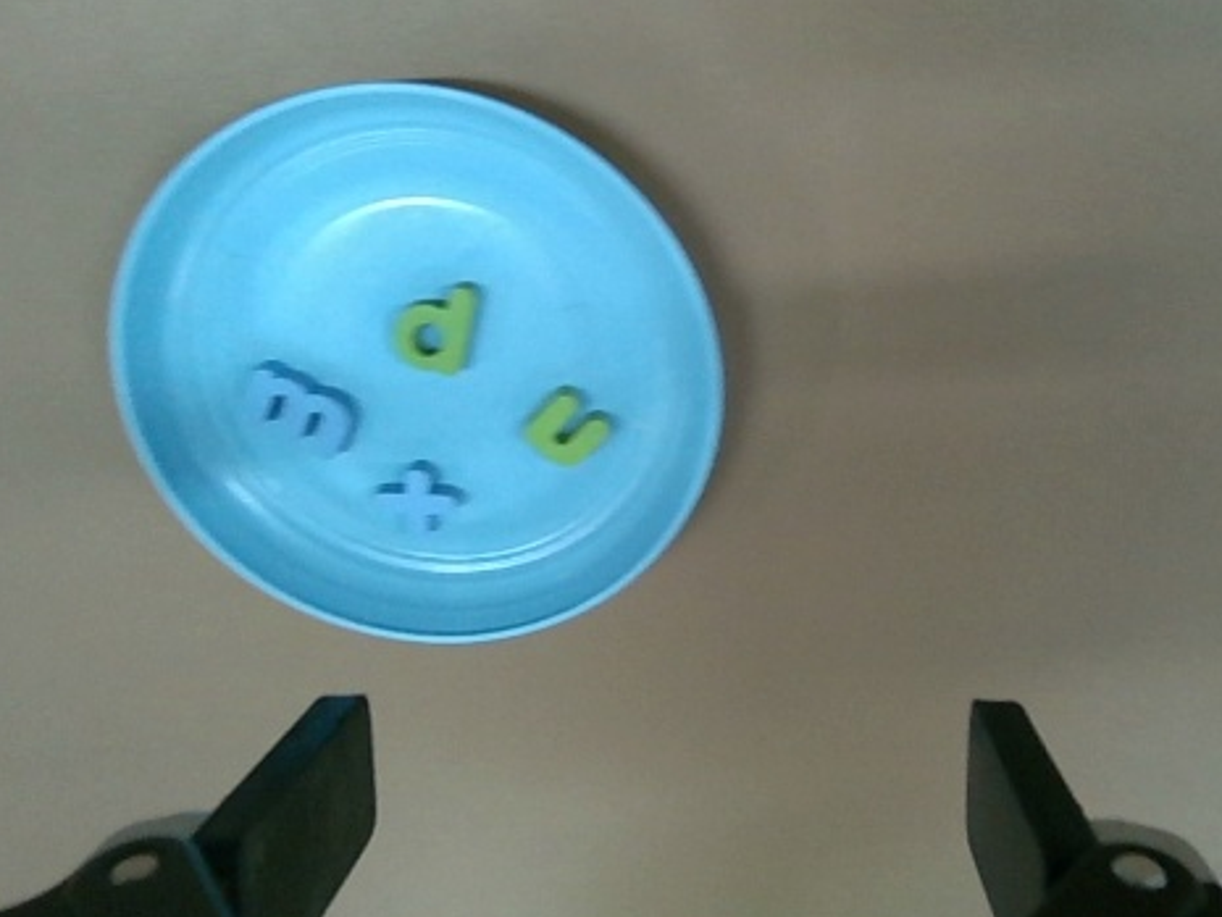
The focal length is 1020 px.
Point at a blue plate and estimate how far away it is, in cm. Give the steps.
Position in the image: (419, 421)
Opposite edges: (111, 362), (721, 362)
Apparent size = 721 - 111 = 610 px
Physical size: about 19.8 cm
Distance = focal length * physical size / apparent size = 1020 * 19.8 / 610 = 33.1 cm
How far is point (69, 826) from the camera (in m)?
0.436
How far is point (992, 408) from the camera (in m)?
0.374
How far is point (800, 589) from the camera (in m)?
0.400
